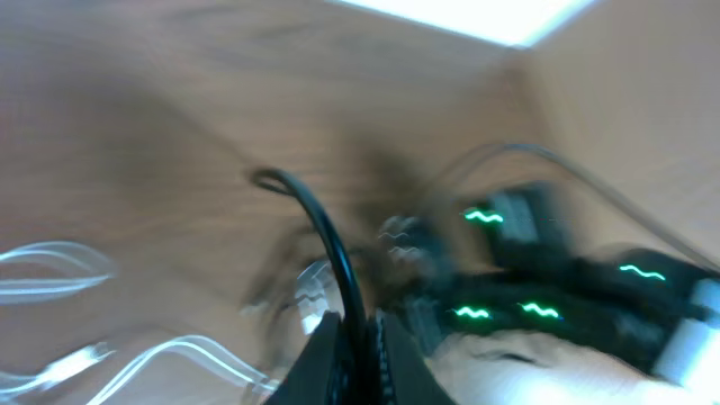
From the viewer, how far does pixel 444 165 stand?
60.8 centimetres

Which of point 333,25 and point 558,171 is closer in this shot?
point 333,25

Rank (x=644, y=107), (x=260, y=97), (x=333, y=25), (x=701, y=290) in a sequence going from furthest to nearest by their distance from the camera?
(x=644, y=107) > (x=333, y=25) > (x=260, y=97) > (x=701, y=290)

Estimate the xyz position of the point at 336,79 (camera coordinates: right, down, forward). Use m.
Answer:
(-0.038, -0.182, 0.535)

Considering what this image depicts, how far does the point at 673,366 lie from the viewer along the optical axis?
8.68 inches

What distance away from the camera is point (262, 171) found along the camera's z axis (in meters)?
0.420

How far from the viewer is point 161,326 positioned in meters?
0.316

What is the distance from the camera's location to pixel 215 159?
39.3 centimetres

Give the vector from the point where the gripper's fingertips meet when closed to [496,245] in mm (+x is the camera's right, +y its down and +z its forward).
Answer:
(110, 1, 201)

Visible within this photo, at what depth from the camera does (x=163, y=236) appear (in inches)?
13.43

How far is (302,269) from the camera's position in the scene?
0.407 meters

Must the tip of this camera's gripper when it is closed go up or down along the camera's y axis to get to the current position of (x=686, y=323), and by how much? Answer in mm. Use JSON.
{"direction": "down", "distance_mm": 38}

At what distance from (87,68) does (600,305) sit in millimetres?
483

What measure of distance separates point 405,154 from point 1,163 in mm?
451

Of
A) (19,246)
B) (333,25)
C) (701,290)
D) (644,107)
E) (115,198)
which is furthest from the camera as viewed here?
(644,107)

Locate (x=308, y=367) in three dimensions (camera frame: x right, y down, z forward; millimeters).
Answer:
(-10, 29, 65)

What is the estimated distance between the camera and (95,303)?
0.972ft

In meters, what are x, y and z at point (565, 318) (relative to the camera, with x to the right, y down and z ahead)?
(0.143, 0.082, 0.256)

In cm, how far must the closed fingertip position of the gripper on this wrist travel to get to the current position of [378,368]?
2.0

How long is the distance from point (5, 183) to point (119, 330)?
0.486 ft

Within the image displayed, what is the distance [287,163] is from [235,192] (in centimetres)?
7.6

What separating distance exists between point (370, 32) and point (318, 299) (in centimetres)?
45.3

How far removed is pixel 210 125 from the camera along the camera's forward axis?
1.323 feet

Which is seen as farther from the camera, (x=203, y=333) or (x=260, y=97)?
(x=260, y=97)

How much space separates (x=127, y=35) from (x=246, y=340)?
34.1cm

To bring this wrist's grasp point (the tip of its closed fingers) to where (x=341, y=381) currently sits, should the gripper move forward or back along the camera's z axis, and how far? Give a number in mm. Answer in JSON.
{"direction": "back", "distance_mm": 22}

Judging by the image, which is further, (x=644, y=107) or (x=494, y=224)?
(x=644, y=107)
